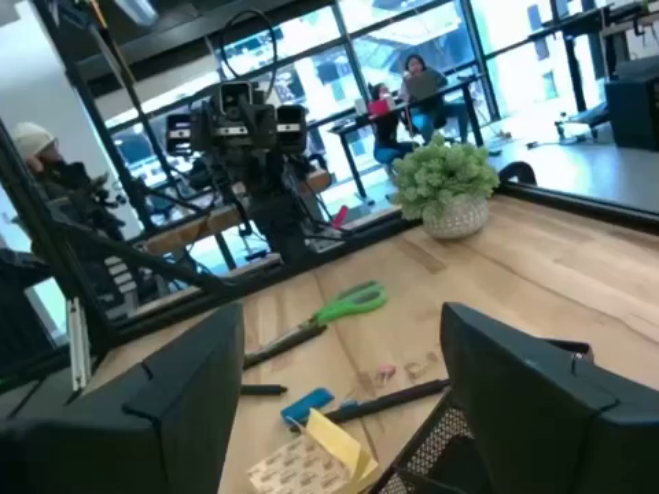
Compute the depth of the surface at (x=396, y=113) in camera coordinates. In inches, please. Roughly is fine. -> ~168 inches
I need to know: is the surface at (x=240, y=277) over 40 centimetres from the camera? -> yes
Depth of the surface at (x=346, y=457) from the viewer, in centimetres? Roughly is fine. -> ~32 centimetres
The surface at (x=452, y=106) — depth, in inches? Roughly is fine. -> ~170 inches
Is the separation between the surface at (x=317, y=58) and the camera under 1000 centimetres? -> yes
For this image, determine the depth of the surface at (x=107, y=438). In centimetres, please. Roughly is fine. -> ~4 centimetres
